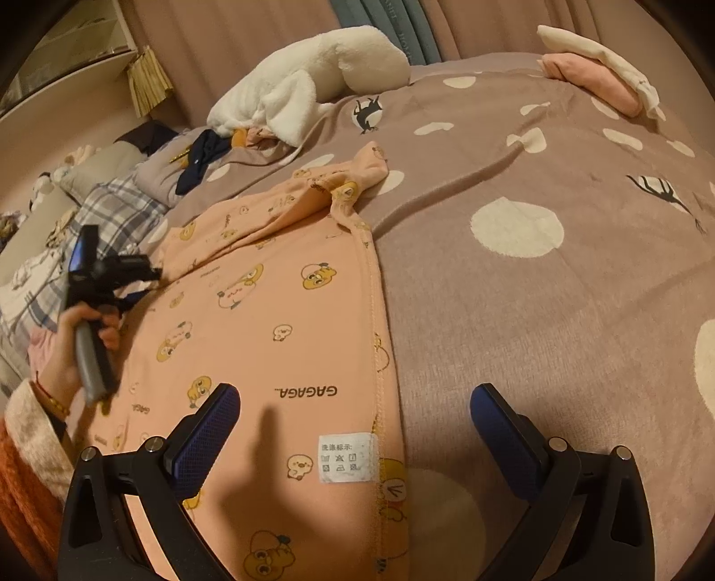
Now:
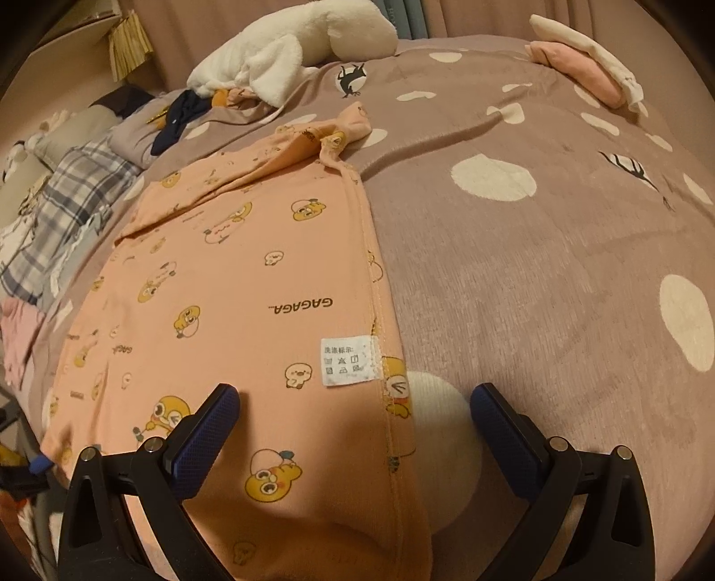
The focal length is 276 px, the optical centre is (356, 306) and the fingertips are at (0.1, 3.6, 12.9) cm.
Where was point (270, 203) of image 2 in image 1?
[281, 266]
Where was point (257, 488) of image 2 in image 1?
[254, 567]
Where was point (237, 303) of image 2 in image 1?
[246, 380]
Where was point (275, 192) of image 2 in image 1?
[286, 254]
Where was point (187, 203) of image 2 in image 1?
[204, 257]
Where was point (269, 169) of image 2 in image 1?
[281, 224]
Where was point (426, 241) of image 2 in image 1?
[441, 319]
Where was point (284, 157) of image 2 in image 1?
[296, 210]
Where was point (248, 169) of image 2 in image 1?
[261, 224]
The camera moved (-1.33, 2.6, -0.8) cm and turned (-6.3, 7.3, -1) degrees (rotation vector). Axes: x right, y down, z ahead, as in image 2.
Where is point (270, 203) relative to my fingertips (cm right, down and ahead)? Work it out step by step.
Same point in image 1: (281, 266)
Lens distortion: too large to triangulate
Depth ≈ 18.5 cm
Right of the camera ≈ -6.3 cm
Down from the camera ≈ -7.6 cm
Offset = (right, down, depth) - fingertips = (-6.3, -7.6, 18.5) - (0.1, 3.6, 12.9) = (-6.4, -11.2, 5.6) cm
Would closing now pinch that exact spot? no
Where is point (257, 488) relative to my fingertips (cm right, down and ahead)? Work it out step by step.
Same point in image 1: (254, 567)
Lens distortion: too large to triangulate
Depth ≈ 7.9 cm
Right of the camera ≈ -3.6 cm
Down from the camera ≈ 6.5 cm
Offset = (right, down, depth) - fingertips = (-3.6, 6.5, 7.9) - (0.1, 3.6, 12.9) = (-3.7, 2.9, -5.0) cm
Would closing now pinch that exact spot? no
